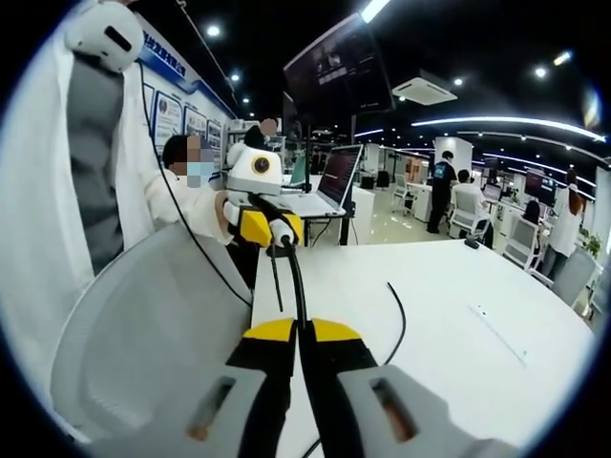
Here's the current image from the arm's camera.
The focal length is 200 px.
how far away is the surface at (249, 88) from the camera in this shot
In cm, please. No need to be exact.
That's 310cm.
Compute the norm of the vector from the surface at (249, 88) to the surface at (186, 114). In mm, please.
About 1731mm.
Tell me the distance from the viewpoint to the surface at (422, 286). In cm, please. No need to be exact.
Depth: 51cm.
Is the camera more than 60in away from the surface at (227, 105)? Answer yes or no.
yes
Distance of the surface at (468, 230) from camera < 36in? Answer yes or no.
no
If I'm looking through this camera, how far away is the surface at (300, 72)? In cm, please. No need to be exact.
The depth is 67cm.
